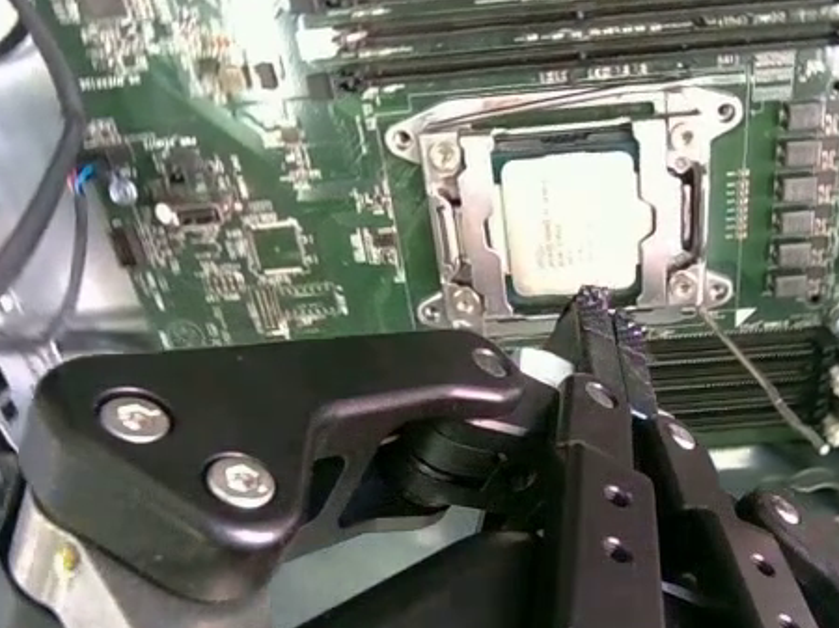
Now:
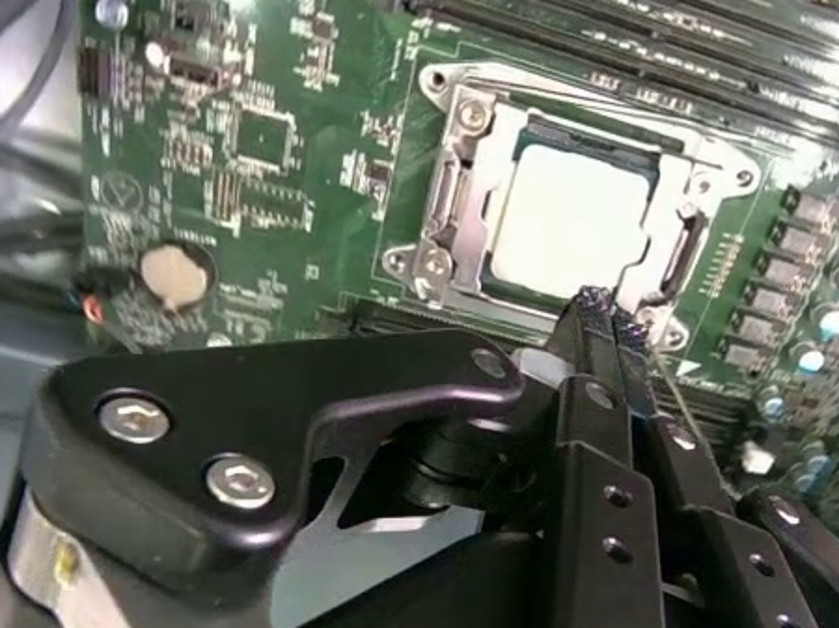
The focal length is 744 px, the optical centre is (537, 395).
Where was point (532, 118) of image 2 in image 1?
[498, 138]
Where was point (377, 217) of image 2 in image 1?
[399, 279]
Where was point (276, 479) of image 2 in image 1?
on the gripper
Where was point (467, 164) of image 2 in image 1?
[456, 203]
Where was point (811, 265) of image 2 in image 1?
[831, 170]
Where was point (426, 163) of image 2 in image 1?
[422, 215]
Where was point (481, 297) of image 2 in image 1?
[517, 318]
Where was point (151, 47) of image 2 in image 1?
[159, 208]
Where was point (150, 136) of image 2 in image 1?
[190, 282]
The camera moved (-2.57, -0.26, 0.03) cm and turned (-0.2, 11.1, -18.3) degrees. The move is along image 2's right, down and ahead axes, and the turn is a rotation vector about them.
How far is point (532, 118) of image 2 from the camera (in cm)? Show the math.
Match in image 1: (498, 138)
Lens distortion: small
Corrected for the turn = (498, 138) rotated by (0.2, -11.1, 18.3) degrees = (439, 108)
Disparity in x = 439 - 532 = -93 px
Pixels from centre = 439 - 537 = -98 px
Depth = (focal length * move right - pixels from centre * move ahead) / disparity = (744 * (-2.57) - (-98) * 0.03) / (-93) = (-1912.08 - (-2.94)) / (-93) = -1909.14 / (-93) = 20.5 cm
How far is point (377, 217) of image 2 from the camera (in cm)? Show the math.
Match in image 1: (399, 279)
Lens distortion: small
Corrected for the turn = (399, 279) rotated by (0.2, -11.1, 18.3) degrees = (292, 207)
Disparity in x = 292 - 377 = -85 px
Pixels from centre = 292 - 537 = -245 px
Depth = (focal length * move right - pixels from centre * move ahead) / disparity = (744 * (-2.57) - (-245) * 0.03) / (-85) = (-1912.08 - (-7.35)) / (-85) = -1904.73 / (-85) = 22.4 cm
